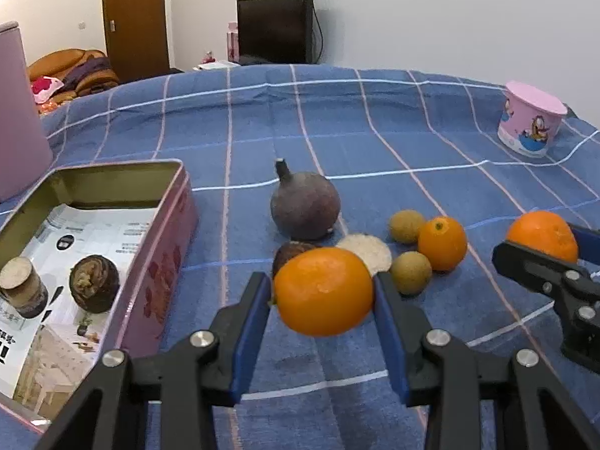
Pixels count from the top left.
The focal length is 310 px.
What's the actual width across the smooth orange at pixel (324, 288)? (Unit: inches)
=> roughly 1.4 in
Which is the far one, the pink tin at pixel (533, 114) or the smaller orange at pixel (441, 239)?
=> the pink tin
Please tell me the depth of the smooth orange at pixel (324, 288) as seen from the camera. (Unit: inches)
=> roughly 4.1 in
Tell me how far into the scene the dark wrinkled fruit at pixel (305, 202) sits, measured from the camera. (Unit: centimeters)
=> roughly 19.4 cm
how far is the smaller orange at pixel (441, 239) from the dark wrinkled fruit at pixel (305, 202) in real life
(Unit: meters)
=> roughly 0.089 m
